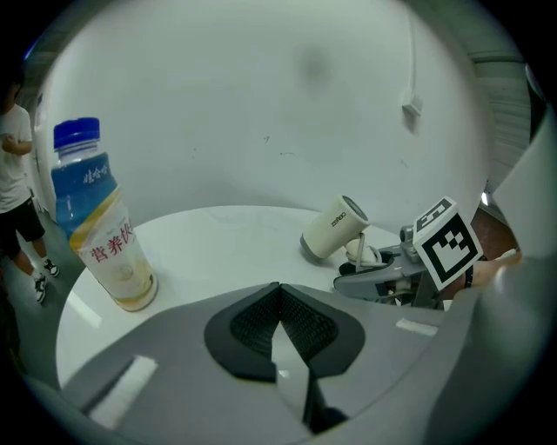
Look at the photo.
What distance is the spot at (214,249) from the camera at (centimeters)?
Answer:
22.2 centimeters
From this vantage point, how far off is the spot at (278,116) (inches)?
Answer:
13.8 inches
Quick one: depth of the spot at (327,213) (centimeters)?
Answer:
19.0 centimeters
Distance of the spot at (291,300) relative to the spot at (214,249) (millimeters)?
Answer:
187 millimeters
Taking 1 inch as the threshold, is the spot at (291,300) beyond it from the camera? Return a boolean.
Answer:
true
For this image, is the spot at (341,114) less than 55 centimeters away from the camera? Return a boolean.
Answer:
true
